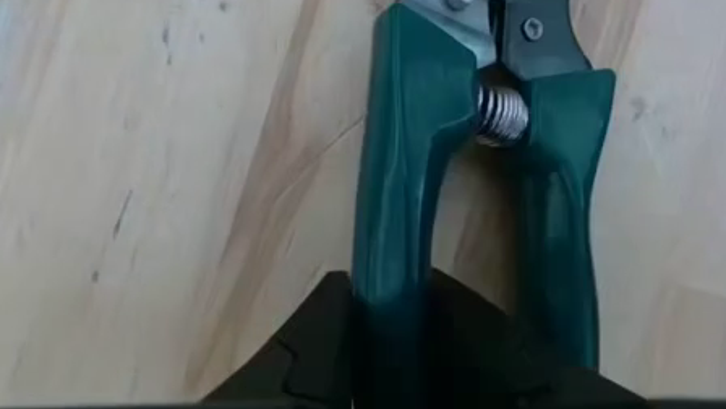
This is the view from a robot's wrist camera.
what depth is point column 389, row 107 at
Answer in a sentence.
Point column 389, row 107 lies at roughly 9.2 cm from the camera.
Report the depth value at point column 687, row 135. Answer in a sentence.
The distance from the camera to point column 687, row 135 is 12.0 cm.
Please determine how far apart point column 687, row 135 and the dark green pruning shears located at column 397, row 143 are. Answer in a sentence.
Point column 687, row 135 and the dark green pruning shears located at column 397, row 143 sit about 7.2 cm from each other.
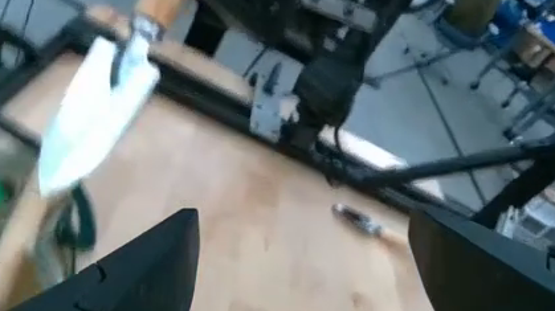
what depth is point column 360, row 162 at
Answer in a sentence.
Point column 360, row 162 lies at roughly 73.6 cm from the camera.
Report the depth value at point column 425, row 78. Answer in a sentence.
The distance from the camera to point column 425, row 78 is 471.6 cm.
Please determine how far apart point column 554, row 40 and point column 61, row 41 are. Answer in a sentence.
Point column 554, row 40 and point column 61, row 41 sit about 531.5 cm from each other.
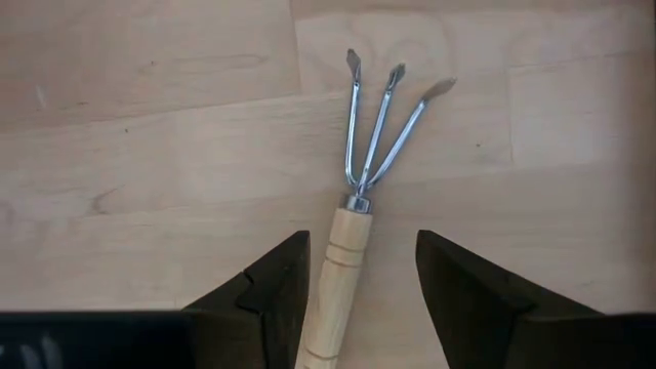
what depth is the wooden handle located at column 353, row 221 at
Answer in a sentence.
The wooden handle located at column 353, row 221 lies at roughly 15.7 cm from the camera.
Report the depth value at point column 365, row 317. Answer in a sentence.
The distance from the camera to point column 365, row 317 is 17.2 cm.
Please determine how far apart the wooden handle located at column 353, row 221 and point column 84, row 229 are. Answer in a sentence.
The wooden handle located at column 353, row 221 and point column 84, row 229 sit about 15.0 cm from each other.
